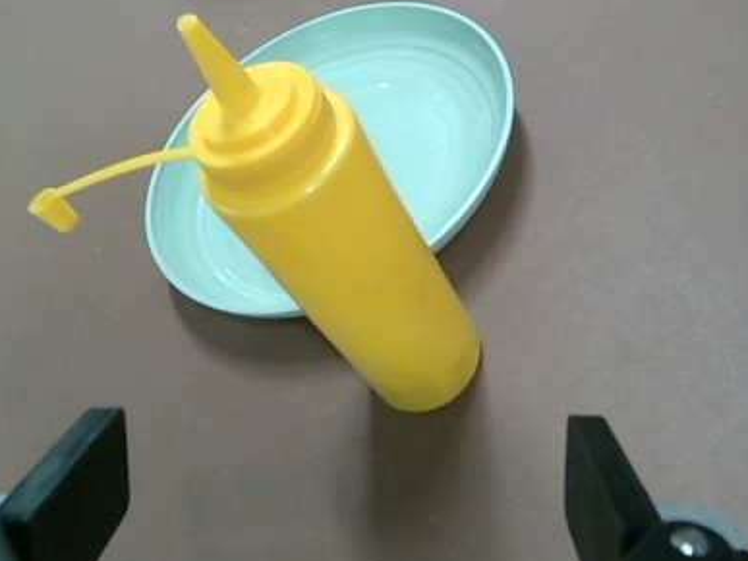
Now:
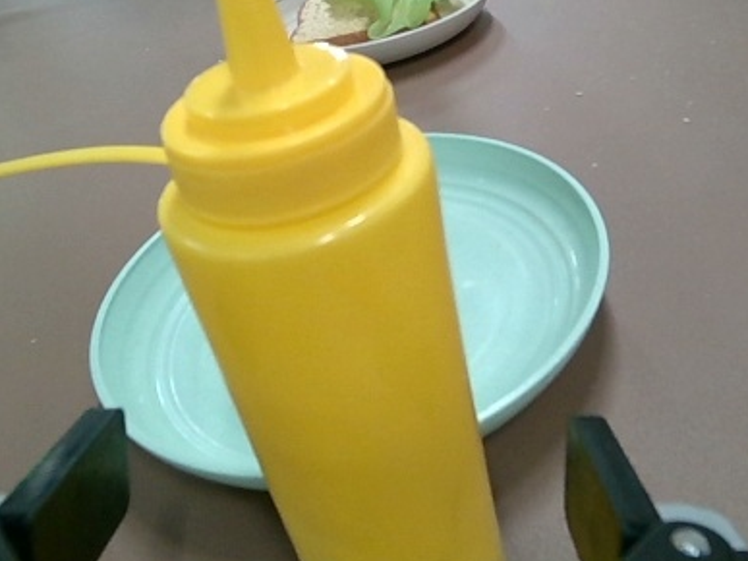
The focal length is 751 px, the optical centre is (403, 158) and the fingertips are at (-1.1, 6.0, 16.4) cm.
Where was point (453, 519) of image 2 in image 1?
[425, 313]
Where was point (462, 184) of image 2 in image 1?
[397, 44]
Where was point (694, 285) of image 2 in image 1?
[584, 91]
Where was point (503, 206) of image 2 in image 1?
[432, 56]
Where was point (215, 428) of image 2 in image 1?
[258, 281]
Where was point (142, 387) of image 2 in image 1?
[197, 265]
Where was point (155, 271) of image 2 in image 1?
[175, 176]
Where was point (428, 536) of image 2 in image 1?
[411, 326]
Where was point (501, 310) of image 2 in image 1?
[444, 145]
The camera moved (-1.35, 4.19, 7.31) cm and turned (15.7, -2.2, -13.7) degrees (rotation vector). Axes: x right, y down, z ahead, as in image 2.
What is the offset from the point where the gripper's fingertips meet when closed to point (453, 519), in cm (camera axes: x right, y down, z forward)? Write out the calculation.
In image 1: (425, 313)
Lens distortion: small
With the camera's turn undone = (425, 313) rotated by (-15.7, 2.2, 13.7) degrees = (390, 549)
Disparity in x = 390 − 453 = -63 px
Pixels from centre = 390 − 403 = -13 px
Depth = (focal length × move right − pixels from centre × move ahead) / disparity = (751 × (-1.35) − (-13) × 7.31) / (-63) = (-1013.85 − (-95.03)) / (-63) = -918.82 / (-63) = 14.6 cm
Right of the camera = (x − centre x) × depth / focal length = (453 − 403) × 14.6 / 751 = 1.0 cm
Down from the camera = (y − centre y) × depth / focal length = (519 − 158) × 14.6 / 751 = 7.0 cm
From the fingertips = (right, down, depth) − fingertips = (1.0, 7.0, 14.6) − (-1.1, 6.0, 16.4) = (2.1, 1.0, -1.8) cm
Would closing now pinch that exact spot? maybe
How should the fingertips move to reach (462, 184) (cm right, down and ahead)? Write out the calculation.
In image 1: (397, 44)
Lens distortion: small
With the camera's turn undone = (397, 44) rotated by (-15.7, 2.2, 13.7) degrees = (428, 254)
Disparity in y = 254 − 184 = 70 px
Pixels from centre = 254 − 158 = 96 px
Depth = (focal length × move down − pixels from centre × move ahead) / disparity = (751 × 4.19 − 96 × 7.31) / 70 = (3146.69 − 701.76) / 70 = 2444.93 / 70 = 34.9 cm
Right of the camera = (x − centre x) × depth / focal length = (462 − 403) × 34.9 / 751 = 2.7 cm
Down from the camera = (y − centre y) × depth / focal length = (184 − 158) × 34.9 / 751 = 1.2 cm
From the fingertips = (right, down, depth) − fingertips = (2.7, 1.2, 34.9) − (-1.1, 6.0, 16.4) = (3.8, -4.8, 18.5) cm
Would closing now pinch that exact spot? no
